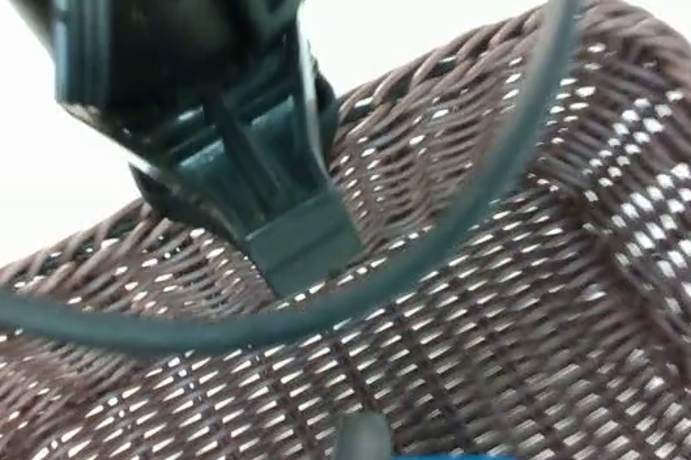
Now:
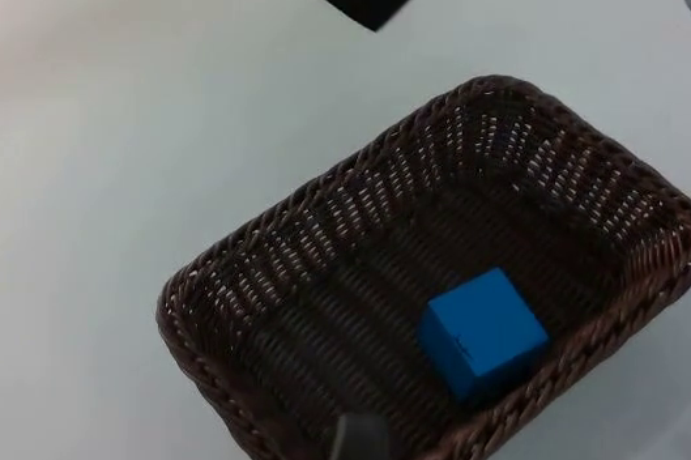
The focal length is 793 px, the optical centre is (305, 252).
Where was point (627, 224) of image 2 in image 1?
out of view
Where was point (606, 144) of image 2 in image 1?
out of view
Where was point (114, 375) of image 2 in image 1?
hidden
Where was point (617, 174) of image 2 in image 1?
out of view
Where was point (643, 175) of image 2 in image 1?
out of view
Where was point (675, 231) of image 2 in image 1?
out of view
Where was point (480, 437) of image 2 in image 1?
out of view
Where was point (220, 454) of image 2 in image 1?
out of view
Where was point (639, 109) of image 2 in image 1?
out of view
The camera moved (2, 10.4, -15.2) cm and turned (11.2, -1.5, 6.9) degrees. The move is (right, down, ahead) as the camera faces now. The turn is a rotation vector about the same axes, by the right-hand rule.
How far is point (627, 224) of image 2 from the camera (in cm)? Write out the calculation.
Match in image 1: out of view, so can't triangulate
Depth by eye: about 52.5 cm
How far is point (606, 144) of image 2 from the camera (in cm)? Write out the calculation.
Match in image 1: out of view, so can't triangulate
Depth by eye: about 52.4 cm
